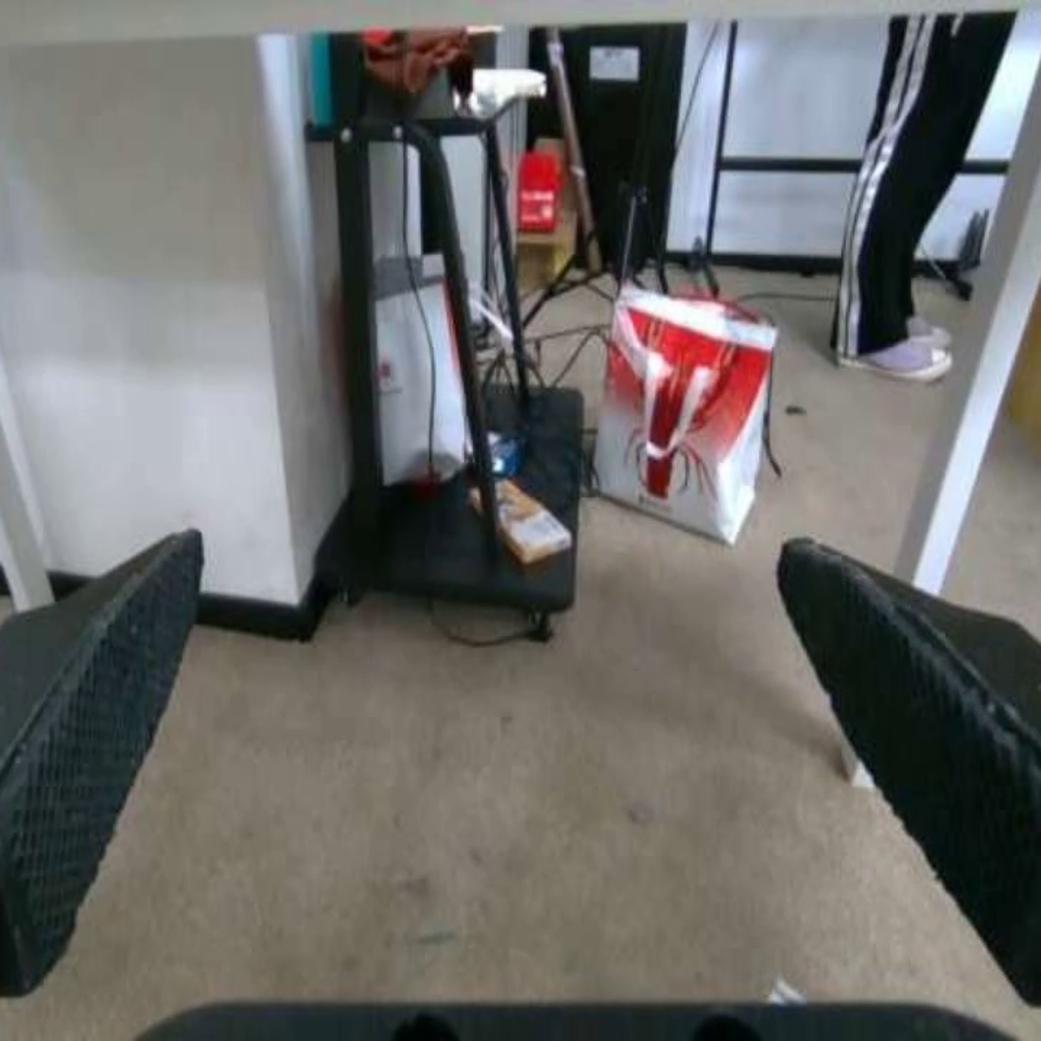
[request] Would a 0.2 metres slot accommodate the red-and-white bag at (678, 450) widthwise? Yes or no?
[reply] No
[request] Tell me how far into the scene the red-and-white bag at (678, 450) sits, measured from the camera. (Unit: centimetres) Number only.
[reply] 127.0
